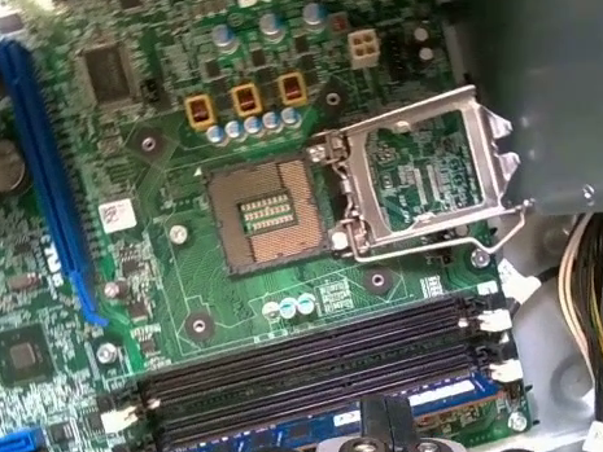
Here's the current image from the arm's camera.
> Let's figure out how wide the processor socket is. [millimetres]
Side to side, the width of the processor socket is about 40 mm.
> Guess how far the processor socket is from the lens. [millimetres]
The camera is separated from the processor socket by 205 mm.
